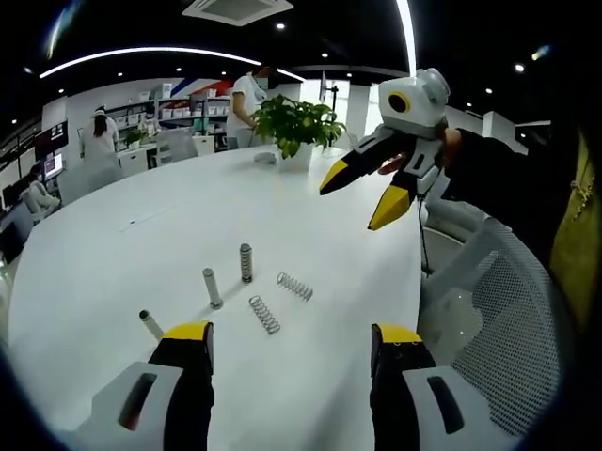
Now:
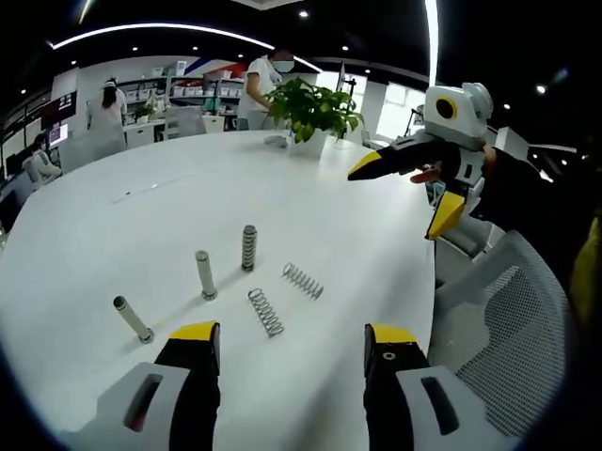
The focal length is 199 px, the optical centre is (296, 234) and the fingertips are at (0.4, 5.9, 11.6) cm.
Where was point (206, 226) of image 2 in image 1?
[207, 247]
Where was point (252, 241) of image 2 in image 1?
[248, 257]
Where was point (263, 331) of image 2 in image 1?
[263, 330]
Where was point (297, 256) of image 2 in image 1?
[289, 266]
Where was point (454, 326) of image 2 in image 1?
[442, 315]
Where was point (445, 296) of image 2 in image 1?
[430, 287]
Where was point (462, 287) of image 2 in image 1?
[445, 277]
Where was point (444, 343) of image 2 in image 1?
[433, 332]
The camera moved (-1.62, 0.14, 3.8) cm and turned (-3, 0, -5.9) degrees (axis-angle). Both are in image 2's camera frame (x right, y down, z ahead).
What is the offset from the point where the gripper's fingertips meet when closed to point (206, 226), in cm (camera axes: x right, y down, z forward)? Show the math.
Match in image 1: (207, 247)
Lens distortion: small
Without the rotation = (207, 247) rotated by (3, 0, 5.9) degrees = (207, 227)
Parallax in x = 207 - 206 = 1 px, too small to triangulate
Estimated depth: about 28.5 cm
Right of the camera: about -13.9 cm
Down from the camera: about -1.1 cm
From the fingertips = (right, down, depth) - fingertips = (-13.9, -1.1, 28.5) - (0.4, 5.9, 11.6) = (-14.3, -7.0, 16.9) cm
Between the fingers? no
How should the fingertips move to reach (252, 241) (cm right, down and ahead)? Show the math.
Match in image 1: (248, 257)
Lens distortion: small
Without the rotation = (248, 257) rotated by (3, 0, 5.9) degrees = (247, 241)
Parallax in x = 247 - 252 = -5 px, too small to triangulate
Estimated depth: about 20.9 cm
Right of the camera = (x - centre x) * depth / focal length = (252 - 296) * 20.9 / 199 = -4.6 cm
Down from the camera = (y - centre y) * depth / focal length = (241 - 234) * 20.9 / 199 = 0.7 cm
From the fingertips = (right, down, depth) - fingertips = (-4.6, 0.7, 20.9) - (0.4, 5.9, 11.6) = (-5.0, -5.2, 9.3) cm
Between the fingers? no
